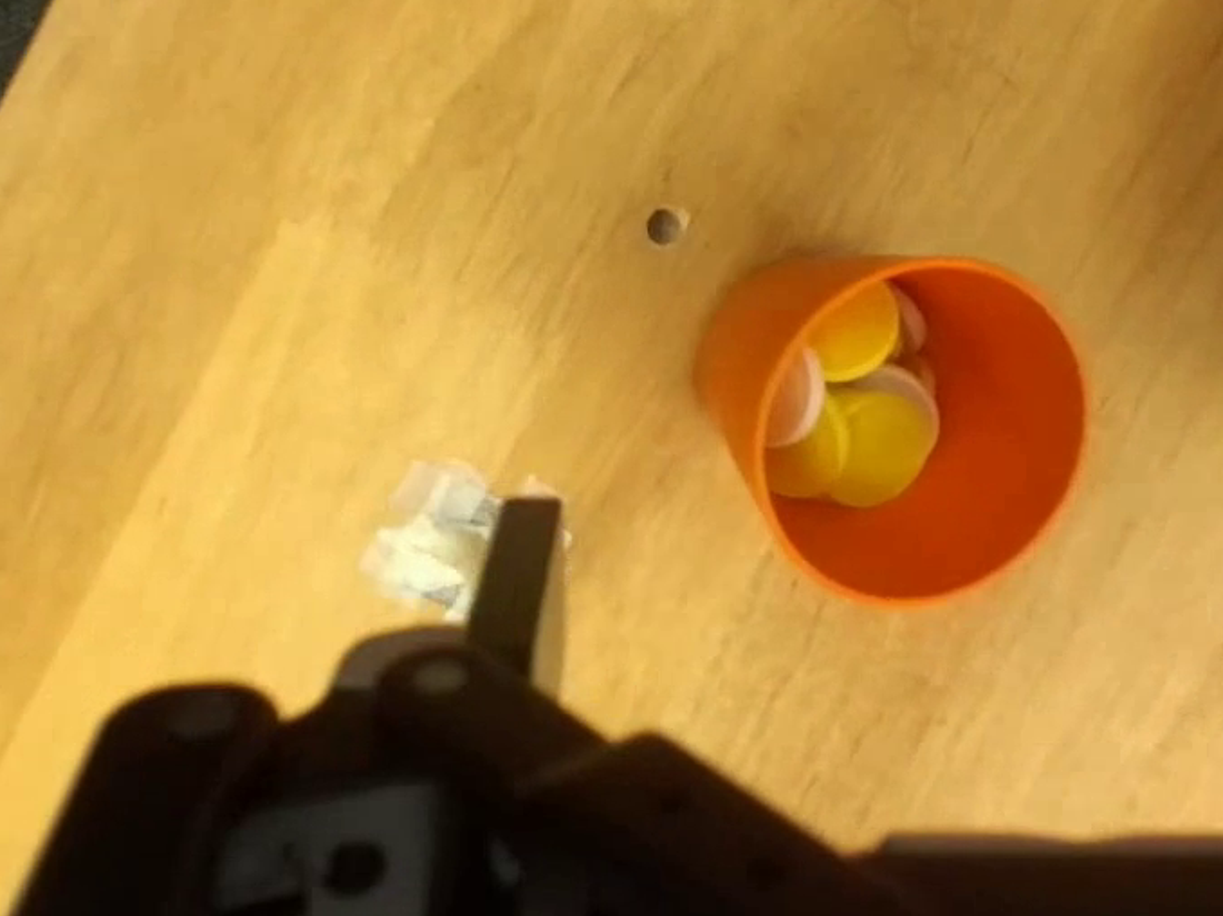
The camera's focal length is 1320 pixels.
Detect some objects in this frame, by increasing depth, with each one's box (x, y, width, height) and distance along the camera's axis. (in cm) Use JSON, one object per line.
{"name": "yellow plastic disc", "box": [806, 281, 94, 101], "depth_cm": 30.7}
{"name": "orange cup", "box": [696, 256, 390, 348], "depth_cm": 31.2}
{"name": "yellow plastic disc", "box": [765, 395, 85, 103], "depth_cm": 31.5}
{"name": "yellow plastic disc", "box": [826, 388, 112, 120], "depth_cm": 32.3}
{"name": "white tape piece", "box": [359, 462, 200, 162], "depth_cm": 35.1}

